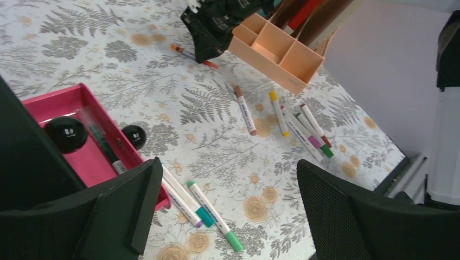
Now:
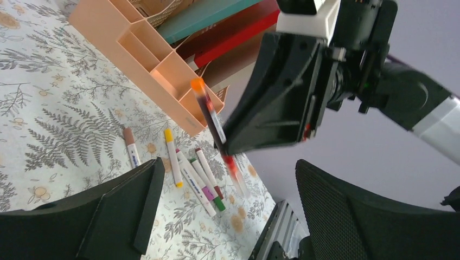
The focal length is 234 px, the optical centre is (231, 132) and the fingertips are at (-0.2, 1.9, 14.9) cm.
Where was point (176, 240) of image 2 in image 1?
[284, 175]
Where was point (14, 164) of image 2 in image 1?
[176, 121]
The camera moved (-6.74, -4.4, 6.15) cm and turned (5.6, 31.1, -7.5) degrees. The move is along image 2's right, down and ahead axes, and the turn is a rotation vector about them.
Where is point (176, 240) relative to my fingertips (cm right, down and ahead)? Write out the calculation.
In image 1: (284, 175)
Lens distortion: small
Without the rotation = (284, 175) rotated by (-5.6, -31.1, 7.5) degrees = (145, 200)
Parallax in y = 200 − 240 = -40 px
Pixels from centre = 200 − 132 = 68 px
Depth = (focal length × move down − pixels from centre × move ahead) ÷ parallax = (234 × (-4.4) − 68 × 6.15) ÷ (-40) = (-1029.6 − 418.2) ÷ (-40) = -1447.8 ÷ (-40) = 36.2 cm
Right of the camera ≈ -8.6 cm
Down from the camera ≈ 16.9 cm
From the fingertips = (right, down, depth) − fingertips = (-8.6, 16.9, 36.2) − (-0.2, 1.9, 14.9) = (-8.4, 15.0, 21.3) cm
Between the fingers? no
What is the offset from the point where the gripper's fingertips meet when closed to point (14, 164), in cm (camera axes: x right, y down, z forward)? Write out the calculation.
In image 1: (176, 121)
Lens distortion: small
Without the rotation = (176, 121) rotated by (-5.6, -31.1, 7.5) degrees = (4, 125)
Parallax in y = 125 − 164 = -39 px
Pixels from centre = 125 − 132 = -7 px
Depth = (focal length × move down − pixels from centre × move ahead) ÷ parallax = (234 × (-4.4) − (-7) × 6.15) ÷ (-39) = (-1029.6 − (-43.05)) ÷ (-39) = -986.55 ÷ (-39) = 25.3 cm
Right of the camera ≈ -23.7 cm
Down from the camera ≈ 3.5 cm
From the fingertips = (right, down, depth) − fingertips = (-23.7, 3.5, 25.3) − (-0.2, 1.9, 14.9) = (-23.5, 1.6, 10.4) cm
Between the fingers? no
